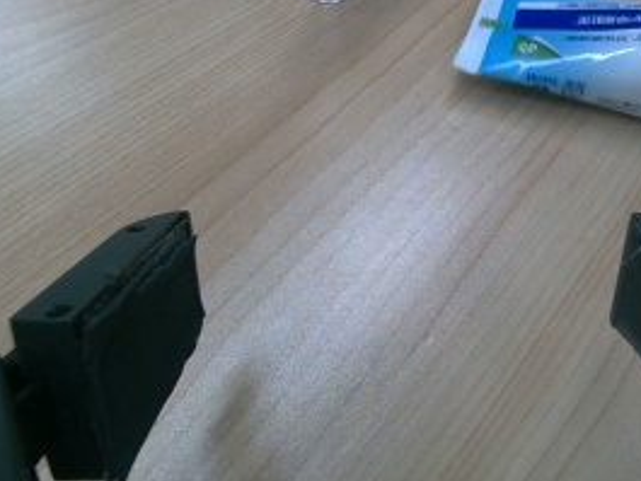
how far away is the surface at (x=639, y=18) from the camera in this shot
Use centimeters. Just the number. 15.7
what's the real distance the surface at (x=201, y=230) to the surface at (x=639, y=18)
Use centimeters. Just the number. 15.1
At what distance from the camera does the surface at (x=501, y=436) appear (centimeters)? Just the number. 12.0
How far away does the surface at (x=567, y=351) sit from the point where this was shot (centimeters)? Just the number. 12.9
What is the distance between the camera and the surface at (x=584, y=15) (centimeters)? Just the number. 16.6
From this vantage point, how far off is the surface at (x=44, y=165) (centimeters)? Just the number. 16.3
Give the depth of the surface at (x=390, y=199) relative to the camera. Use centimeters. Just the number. 15.4
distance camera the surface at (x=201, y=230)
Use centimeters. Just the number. 15.1
